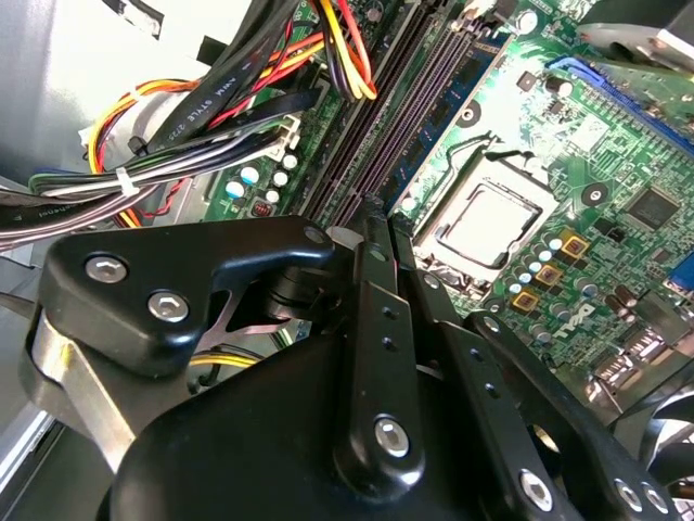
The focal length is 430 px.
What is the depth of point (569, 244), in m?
0.205
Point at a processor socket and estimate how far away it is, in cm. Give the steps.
Location: (495, 205)
Edges: (450, 266), (523, 170)
Size in pixels = √((523 - 450)² + (266 - 170)²) = 121 px
True size ≈ 5.5 cm
Depth = focal length × true size / size in pixels = 430 × 5.5 / 121 = 19.5 cm
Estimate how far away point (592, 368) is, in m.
0.253
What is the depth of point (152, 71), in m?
0.182
